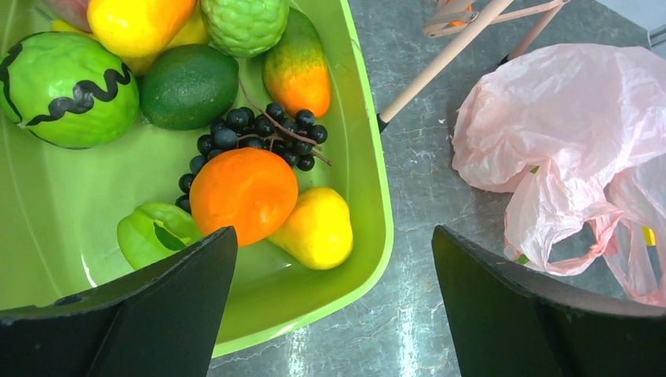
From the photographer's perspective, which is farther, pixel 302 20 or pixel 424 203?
pixel 424 203

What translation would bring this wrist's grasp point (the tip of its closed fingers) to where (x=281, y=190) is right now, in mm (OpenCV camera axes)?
(-42, -18, 115)

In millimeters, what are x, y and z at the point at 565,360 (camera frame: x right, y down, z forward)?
(42, 32, 63)

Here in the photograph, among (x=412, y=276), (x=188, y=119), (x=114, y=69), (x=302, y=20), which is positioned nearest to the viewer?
(x=114, y=69)

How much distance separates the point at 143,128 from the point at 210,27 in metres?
0.106

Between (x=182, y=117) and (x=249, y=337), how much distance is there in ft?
0.575

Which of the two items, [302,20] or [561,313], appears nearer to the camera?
[561,313]

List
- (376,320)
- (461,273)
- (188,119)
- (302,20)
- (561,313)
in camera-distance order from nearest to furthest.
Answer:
(561,313) → (461,273) → (188,119) → (302,20) → (376,320)

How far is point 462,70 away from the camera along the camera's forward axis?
0.485 metres

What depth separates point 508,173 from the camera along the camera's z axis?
1.260 ft

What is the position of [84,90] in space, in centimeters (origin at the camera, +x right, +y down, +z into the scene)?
(-16.6, -6.5, 21.9)

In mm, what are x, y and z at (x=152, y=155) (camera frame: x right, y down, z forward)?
(-163, -31, 297)

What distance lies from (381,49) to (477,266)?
38.5cm

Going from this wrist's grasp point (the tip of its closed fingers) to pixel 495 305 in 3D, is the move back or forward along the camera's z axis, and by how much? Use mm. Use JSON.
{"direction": "back", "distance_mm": 60}

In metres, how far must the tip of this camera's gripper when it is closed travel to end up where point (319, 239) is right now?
0.140

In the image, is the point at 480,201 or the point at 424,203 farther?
the point at 480,201

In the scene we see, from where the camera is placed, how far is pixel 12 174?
9.09 inches

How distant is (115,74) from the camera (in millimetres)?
234

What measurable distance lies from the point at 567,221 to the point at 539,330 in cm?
34.0

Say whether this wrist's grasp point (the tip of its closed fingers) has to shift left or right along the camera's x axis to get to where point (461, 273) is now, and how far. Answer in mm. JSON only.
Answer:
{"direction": "right", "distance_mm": 43}

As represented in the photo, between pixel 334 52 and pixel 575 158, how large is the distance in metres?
0.265

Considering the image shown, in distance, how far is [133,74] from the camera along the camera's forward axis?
0.257 m

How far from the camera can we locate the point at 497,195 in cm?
47.4

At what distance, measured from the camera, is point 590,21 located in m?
0.657

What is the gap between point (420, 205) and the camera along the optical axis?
41.6 cm

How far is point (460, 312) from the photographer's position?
114 mm

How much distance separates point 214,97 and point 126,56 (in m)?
0.064
